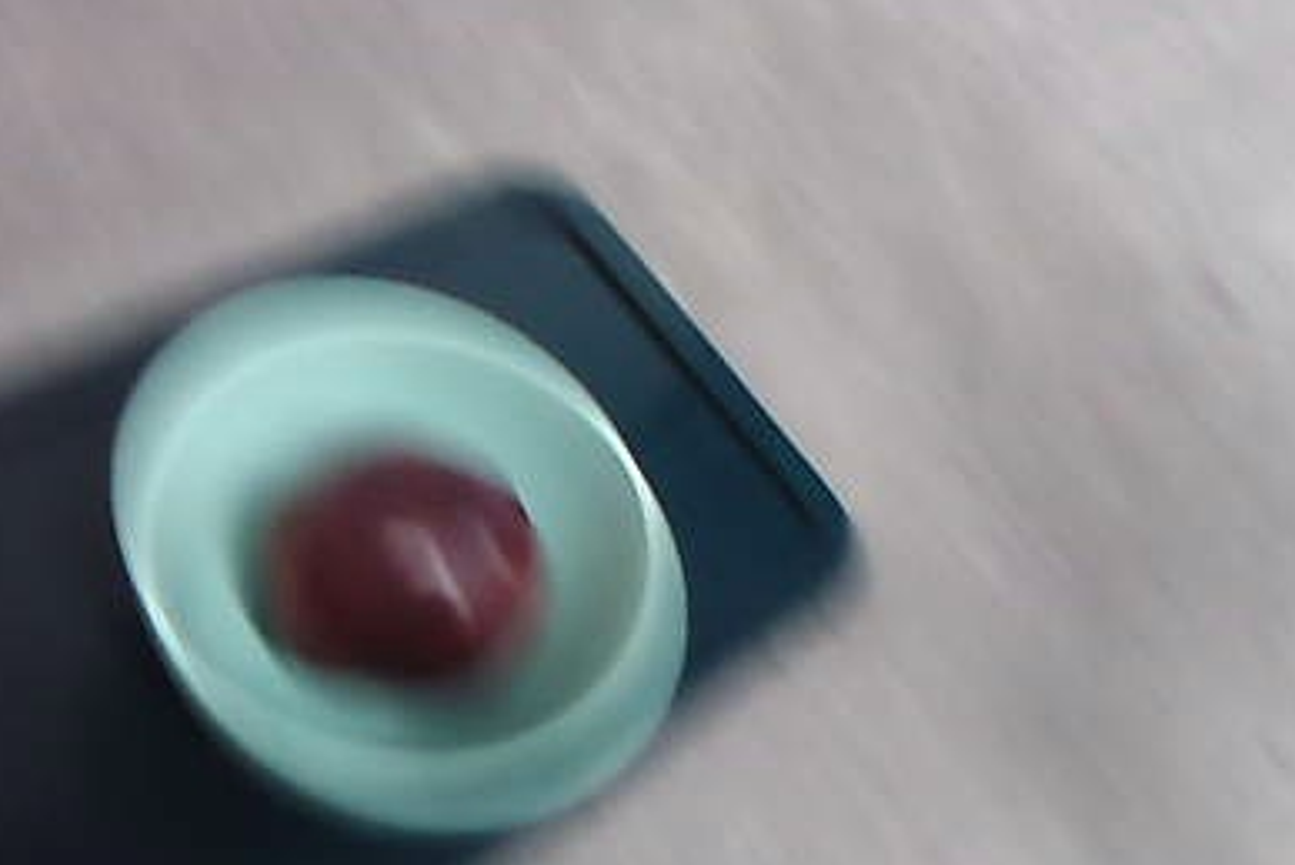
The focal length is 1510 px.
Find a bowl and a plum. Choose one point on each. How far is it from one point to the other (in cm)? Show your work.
Bowl: pixel (305, 375), depth ≈ 36.4 cm
Plum: pixel (402, 566), depth ≈ 34.8 cm
Difference in the image plane ≈ 5.4 cm
Depth difference = 36.4 − 34.8 = 1.6 cm
Distance = √(difference in the image plane² + depth difference²) = √(5.4² + 1.6²) = 5.6 cm
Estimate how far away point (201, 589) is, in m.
0.34
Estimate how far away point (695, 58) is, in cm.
52.8
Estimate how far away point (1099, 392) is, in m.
0.54
